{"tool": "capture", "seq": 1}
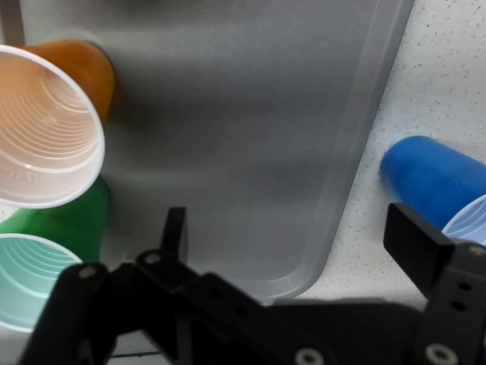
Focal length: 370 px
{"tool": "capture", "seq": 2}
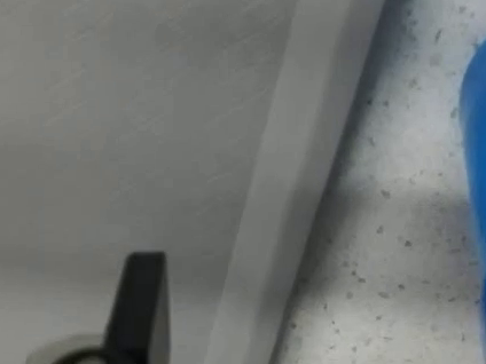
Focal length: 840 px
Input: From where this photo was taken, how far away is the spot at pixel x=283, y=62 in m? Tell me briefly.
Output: Its depth is about 0.238 metres.
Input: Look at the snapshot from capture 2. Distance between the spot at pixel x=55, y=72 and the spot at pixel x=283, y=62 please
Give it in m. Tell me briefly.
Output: It comes to 0.067 metres.
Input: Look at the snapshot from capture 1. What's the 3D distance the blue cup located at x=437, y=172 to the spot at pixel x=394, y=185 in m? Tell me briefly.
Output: It comes to 0.048 metres.
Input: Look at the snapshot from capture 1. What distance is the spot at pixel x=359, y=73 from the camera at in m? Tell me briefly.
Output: It's roughly 0.311 metres from the lens.
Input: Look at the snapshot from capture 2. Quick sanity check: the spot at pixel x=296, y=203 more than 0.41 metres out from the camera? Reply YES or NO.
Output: NO
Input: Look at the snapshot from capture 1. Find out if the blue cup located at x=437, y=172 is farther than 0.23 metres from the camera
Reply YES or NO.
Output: YES
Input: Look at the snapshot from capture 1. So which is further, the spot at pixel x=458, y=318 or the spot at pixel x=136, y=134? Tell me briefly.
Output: Farther: the spot at pixel x=136, y=134
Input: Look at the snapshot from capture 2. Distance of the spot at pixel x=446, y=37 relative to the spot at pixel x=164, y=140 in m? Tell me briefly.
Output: Looks like 0.088 metres.
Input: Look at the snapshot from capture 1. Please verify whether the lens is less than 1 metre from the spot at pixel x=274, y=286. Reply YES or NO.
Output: YES
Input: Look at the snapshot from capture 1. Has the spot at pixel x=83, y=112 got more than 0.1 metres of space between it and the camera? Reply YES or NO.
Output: YES
